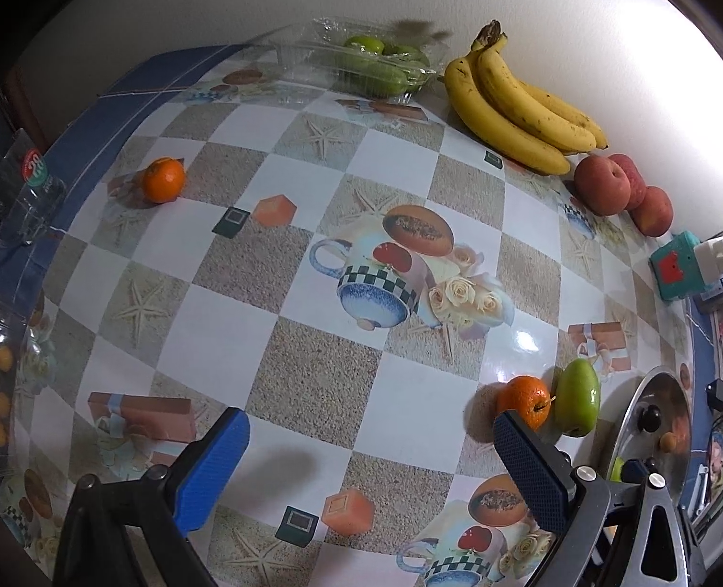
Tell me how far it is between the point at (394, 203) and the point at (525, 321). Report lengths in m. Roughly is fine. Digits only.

0.13

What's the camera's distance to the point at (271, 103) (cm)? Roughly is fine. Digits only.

24

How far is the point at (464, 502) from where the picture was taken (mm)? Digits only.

143

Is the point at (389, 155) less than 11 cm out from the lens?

no

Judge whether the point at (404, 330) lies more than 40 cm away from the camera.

no

